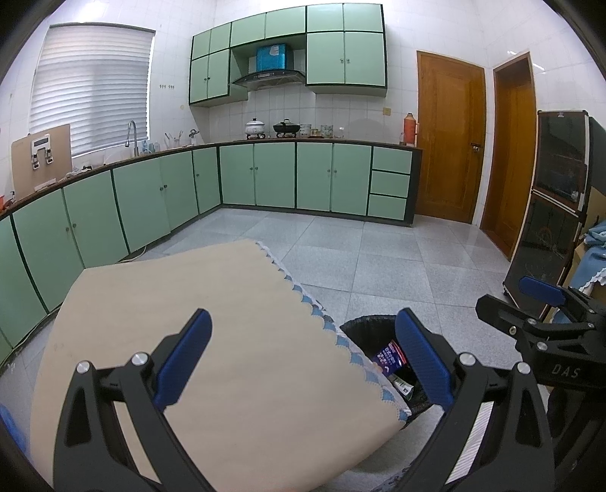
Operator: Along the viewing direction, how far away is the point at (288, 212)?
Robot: ~248 centimetres
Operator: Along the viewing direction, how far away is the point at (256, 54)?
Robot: ~213 centimetres
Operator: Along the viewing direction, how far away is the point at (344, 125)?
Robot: ~240 centimetres
